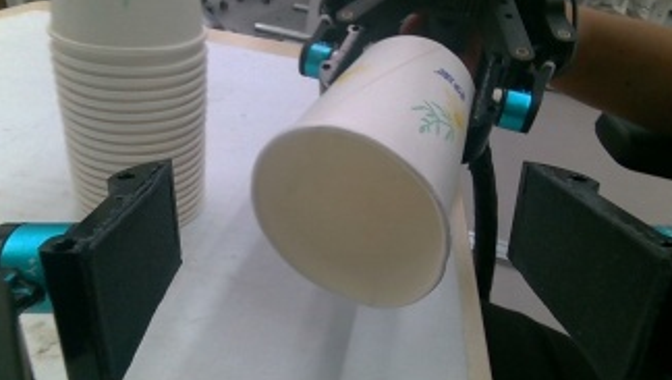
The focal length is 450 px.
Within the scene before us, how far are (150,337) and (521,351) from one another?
26.3 centimetres

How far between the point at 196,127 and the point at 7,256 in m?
0.17

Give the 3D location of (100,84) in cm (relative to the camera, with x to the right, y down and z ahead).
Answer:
(-10.3, -4.6, 18.9)

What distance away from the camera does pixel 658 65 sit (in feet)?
1.04

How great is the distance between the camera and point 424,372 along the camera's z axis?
20.1 cm

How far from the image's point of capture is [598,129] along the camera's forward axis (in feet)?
1.35

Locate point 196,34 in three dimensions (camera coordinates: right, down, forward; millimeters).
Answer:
(-66, -73, 205)

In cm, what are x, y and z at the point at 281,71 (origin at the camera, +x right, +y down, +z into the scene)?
(-6.0, -12.8, 48.3)

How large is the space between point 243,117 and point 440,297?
0.22 meters

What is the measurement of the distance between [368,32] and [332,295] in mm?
129

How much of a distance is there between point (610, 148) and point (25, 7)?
0.66 metres

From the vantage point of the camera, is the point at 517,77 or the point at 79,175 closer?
the point at 517,77

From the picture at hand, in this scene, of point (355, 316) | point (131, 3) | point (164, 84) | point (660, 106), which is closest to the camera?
point (131, 3)

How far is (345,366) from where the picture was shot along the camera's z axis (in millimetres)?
196

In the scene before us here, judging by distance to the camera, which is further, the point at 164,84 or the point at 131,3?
the point at 164,84

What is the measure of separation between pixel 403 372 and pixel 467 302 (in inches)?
2.40

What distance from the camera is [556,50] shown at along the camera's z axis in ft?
0.64

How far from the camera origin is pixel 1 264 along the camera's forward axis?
61 mm

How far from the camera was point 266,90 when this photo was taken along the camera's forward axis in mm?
433

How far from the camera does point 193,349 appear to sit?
189mm

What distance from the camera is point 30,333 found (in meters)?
0.18

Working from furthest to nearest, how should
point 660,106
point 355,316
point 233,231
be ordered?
point 660,106 → point 233,231 → point 355,316

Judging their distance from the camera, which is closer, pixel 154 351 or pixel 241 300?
pixel 154 351
